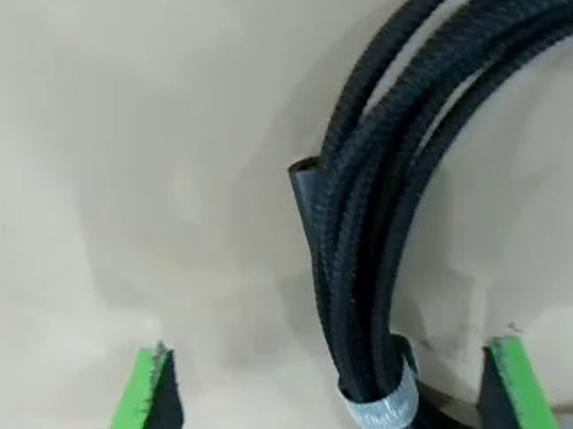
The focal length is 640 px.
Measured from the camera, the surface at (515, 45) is 115 millimeters away.
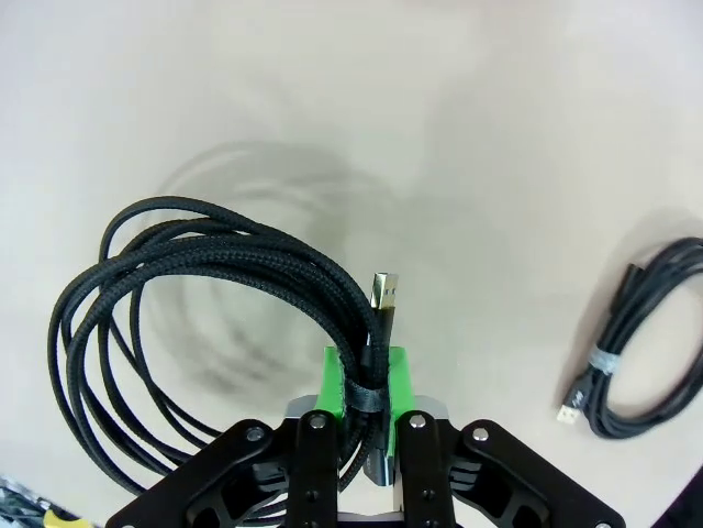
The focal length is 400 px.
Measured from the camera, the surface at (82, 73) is 147 millimeters away.
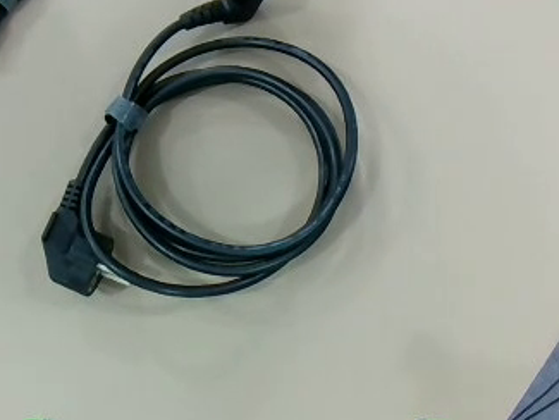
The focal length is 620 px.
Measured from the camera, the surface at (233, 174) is 361 millimeters away.
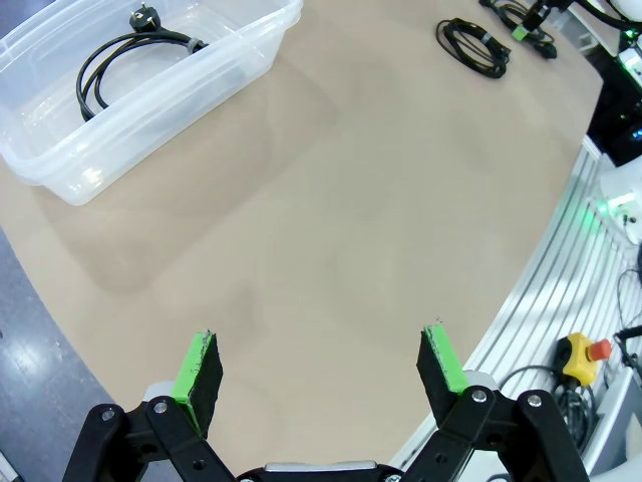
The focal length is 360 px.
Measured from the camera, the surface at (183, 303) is 313 millimeters away.
